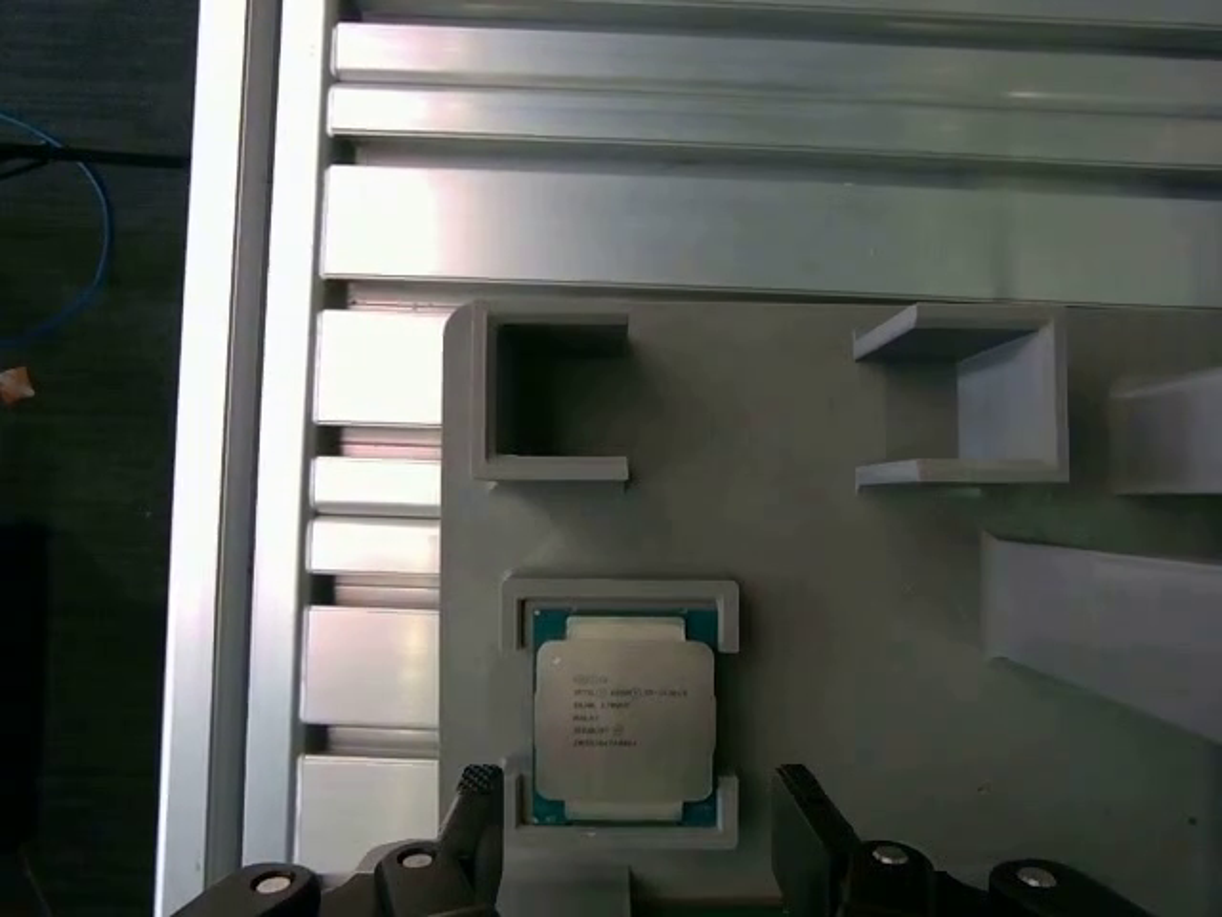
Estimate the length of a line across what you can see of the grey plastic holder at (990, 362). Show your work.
True size ≈ 3.8 cm
Edges: (959, 305), (962, 481)
Size in the image = √((962 - 959)² + (481 - 305)²) = 176 px
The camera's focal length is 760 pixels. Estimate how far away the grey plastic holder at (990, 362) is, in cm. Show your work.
Depth = focal length × true size / size in the image = 760 × 3.8 / 176 = 16.4 cm
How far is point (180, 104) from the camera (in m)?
1.047
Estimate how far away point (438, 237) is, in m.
0.204
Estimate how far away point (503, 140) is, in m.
0.206
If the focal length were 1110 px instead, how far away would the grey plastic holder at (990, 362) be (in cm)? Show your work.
Depth = focal length × true size / size in the image = 1110 × 3.8 / 176 = 24.0 cm
